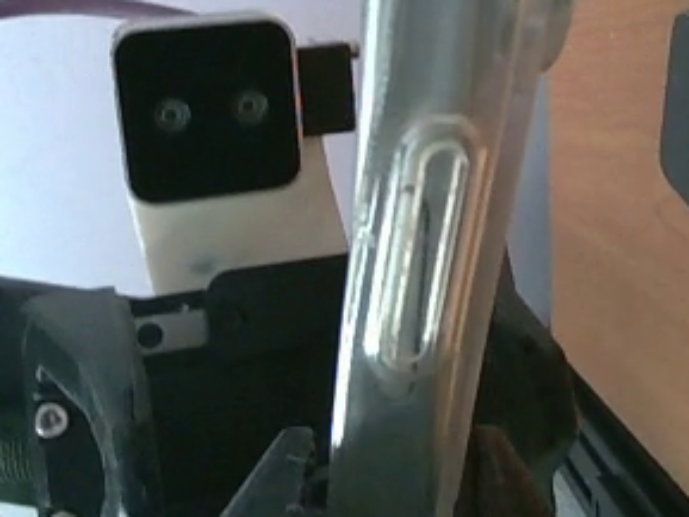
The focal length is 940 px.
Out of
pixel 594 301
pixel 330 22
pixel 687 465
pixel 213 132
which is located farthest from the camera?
pixel 330 22

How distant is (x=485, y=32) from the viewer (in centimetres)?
6.2

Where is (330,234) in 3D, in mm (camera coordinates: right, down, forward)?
(-3, -6, 232)

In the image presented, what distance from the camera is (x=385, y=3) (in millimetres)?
62

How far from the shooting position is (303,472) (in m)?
0.083

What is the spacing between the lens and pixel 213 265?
0.228 metres

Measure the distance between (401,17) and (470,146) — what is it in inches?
0.40

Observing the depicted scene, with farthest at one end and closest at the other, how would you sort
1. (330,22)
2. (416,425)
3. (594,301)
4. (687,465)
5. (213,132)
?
1. (330,22)
2. (594,301)
3. (687,465)
4. (213,132)
5. (416,425)

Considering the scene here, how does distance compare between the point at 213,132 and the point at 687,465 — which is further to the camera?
the point at 687,465

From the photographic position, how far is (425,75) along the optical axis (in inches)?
2.47

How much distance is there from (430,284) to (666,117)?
0.322m

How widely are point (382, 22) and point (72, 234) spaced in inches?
25.48

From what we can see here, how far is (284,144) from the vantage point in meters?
0.221

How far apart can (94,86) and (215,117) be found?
18.59 inches

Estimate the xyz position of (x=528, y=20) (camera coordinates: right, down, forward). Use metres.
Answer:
(0.013, -0.016, 0.063)

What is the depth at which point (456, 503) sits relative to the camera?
0.261ft

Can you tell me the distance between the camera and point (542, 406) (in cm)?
15.4

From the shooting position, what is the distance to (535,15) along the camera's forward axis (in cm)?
6.3

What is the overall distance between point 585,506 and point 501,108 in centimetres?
48.9

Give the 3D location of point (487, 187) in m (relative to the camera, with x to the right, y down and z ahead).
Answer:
(0.010, -0.005, 0.067)

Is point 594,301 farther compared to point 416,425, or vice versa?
point 594,301

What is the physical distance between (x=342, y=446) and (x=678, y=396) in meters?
0.358
